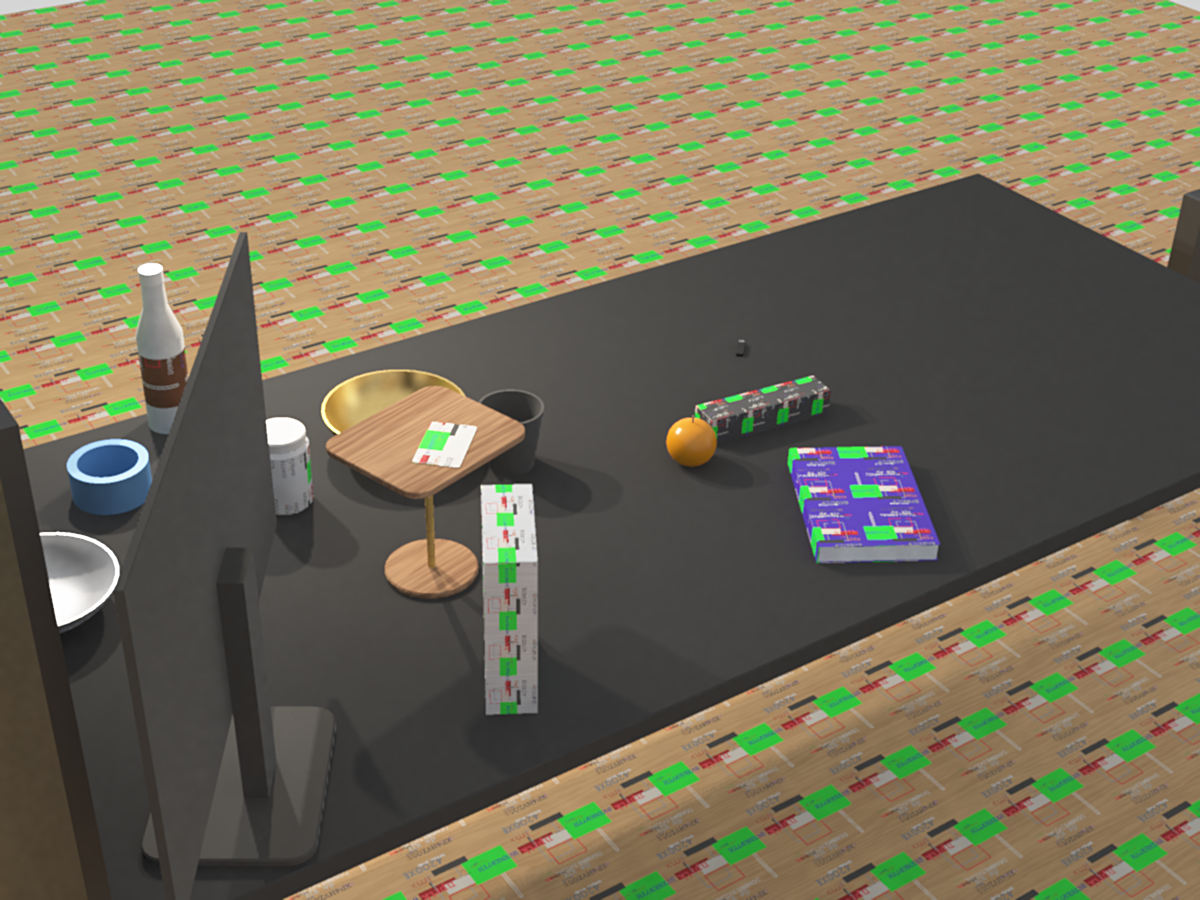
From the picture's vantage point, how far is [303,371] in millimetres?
2405

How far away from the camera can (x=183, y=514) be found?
4.609ft

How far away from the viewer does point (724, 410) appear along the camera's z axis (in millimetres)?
2267

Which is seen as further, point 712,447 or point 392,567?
point 712,447

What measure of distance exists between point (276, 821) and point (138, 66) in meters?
4.473

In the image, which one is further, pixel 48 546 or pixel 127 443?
pixel 127 443

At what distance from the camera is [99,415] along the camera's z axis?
3813mm

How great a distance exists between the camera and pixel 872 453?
2.214m

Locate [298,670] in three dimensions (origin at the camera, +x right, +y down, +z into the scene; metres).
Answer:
(-0.333, 0.244, 1.865)

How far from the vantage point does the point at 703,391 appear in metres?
2.384

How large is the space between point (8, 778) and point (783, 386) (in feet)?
3.725

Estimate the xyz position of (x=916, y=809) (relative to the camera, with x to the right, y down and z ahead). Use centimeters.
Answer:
(53.2, 60.4, 283.7)

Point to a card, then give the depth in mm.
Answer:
(444, 444), 1903 mm

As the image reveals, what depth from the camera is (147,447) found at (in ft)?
7.323

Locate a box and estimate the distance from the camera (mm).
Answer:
(765, 408), 2278 mm

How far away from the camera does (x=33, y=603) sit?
1.296 meters

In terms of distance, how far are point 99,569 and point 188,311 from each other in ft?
7.707

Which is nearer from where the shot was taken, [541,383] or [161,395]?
[161,395]

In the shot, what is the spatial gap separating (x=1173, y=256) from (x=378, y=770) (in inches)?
84.10
